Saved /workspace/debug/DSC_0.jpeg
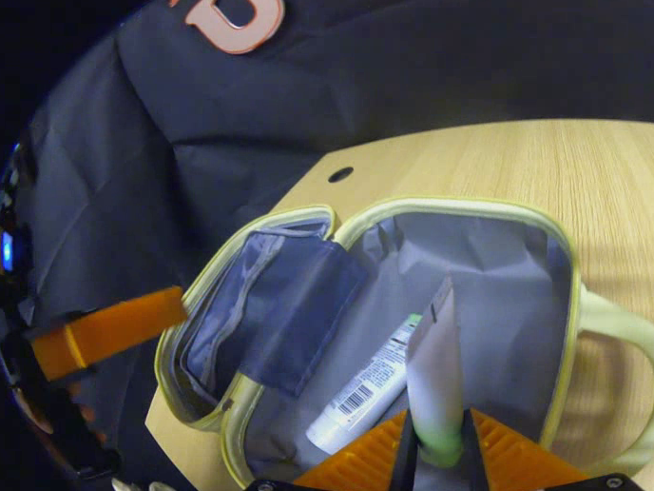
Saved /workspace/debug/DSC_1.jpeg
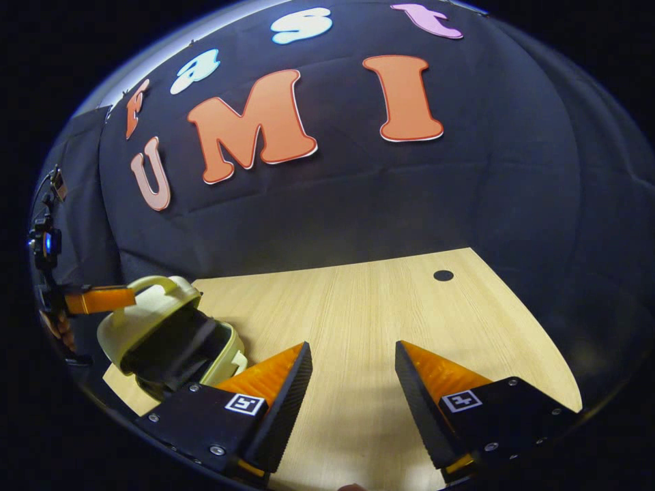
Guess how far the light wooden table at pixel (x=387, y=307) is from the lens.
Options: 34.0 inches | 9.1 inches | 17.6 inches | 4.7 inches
17.6 inches
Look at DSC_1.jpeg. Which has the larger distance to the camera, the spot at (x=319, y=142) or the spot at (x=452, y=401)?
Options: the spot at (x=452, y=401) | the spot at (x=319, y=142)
the spot at (x=319, y=142)
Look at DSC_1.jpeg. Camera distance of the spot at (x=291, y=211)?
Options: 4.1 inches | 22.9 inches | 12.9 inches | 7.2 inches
22.9 inches
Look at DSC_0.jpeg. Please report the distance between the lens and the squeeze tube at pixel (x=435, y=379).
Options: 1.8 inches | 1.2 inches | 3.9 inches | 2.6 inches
3.9 inches
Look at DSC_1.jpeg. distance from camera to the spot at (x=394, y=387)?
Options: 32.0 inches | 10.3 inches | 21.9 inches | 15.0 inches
10.3 inches
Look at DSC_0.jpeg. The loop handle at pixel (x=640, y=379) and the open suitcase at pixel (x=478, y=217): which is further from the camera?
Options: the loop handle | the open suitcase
the open suitcase
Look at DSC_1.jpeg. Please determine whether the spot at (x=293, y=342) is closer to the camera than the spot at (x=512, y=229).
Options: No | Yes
Yes
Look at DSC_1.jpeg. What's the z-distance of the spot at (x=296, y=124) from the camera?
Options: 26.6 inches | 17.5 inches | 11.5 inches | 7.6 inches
17.5 inches
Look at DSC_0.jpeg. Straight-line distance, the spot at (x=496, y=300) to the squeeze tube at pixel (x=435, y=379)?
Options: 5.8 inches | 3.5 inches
5.8 inches
